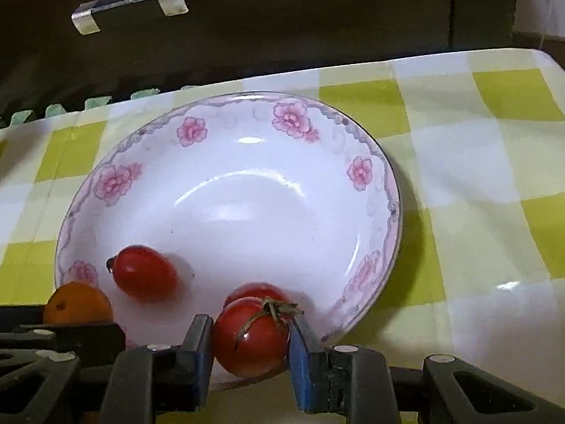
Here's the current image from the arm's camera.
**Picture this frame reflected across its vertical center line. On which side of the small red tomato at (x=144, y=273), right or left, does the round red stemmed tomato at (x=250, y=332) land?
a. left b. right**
a

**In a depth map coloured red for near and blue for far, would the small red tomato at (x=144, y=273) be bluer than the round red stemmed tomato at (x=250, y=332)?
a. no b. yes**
b

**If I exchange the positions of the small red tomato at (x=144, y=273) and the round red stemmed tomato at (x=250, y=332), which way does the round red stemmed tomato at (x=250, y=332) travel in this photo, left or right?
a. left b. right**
a

